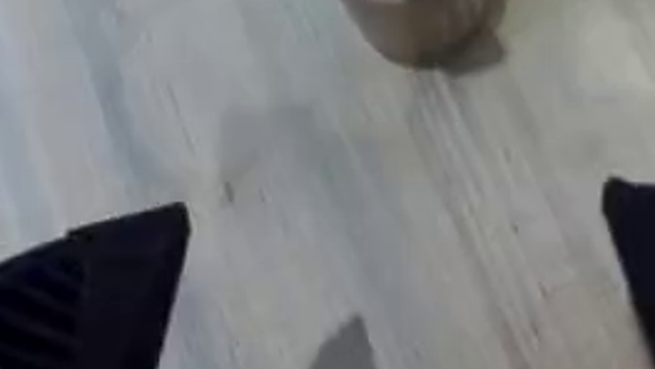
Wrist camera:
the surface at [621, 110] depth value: 13 inches
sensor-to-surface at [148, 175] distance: 15 inches
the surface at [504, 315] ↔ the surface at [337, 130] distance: 4 inches
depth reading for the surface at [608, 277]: 13 inches
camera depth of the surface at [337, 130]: 14 inches
